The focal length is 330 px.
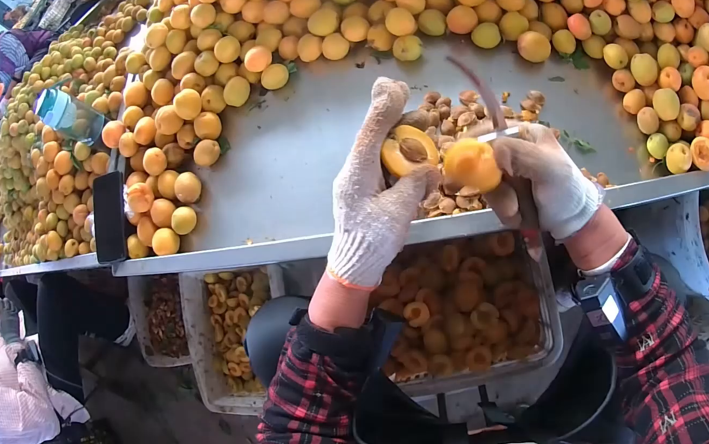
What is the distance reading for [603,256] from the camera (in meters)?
0.226

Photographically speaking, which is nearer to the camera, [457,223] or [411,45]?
[457,223]

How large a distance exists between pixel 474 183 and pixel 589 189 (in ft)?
0.325

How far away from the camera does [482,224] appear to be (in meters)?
0.340

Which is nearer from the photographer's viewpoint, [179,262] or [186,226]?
[179,262]

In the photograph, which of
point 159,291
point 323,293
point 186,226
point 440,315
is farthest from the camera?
point 159,291

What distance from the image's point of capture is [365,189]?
0.259m

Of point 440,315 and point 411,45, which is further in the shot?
point 440,315

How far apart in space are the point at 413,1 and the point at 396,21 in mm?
51

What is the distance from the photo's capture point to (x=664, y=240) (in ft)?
1.456

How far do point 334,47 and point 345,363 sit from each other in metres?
0.443

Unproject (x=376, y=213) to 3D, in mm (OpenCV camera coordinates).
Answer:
(17, -6, 256)

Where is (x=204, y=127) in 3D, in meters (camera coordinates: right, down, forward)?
(-0.255, -0.153, 0.503)

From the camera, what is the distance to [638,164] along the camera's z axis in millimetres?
347

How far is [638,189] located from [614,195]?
0.053 meters

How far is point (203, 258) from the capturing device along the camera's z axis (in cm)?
43.7

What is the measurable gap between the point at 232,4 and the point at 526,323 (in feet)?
2.507

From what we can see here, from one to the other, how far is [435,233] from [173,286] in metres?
0.914

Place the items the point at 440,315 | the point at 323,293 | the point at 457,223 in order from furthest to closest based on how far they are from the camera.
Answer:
the point at 440,315 → the point at 457,223 → the point at 323,293

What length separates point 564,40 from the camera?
0.372 meters

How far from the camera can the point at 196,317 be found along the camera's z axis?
0.853 meters

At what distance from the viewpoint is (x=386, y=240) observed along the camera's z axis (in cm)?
25.9

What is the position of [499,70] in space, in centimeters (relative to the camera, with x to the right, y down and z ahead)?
(21.2, -22.7, 42.6)
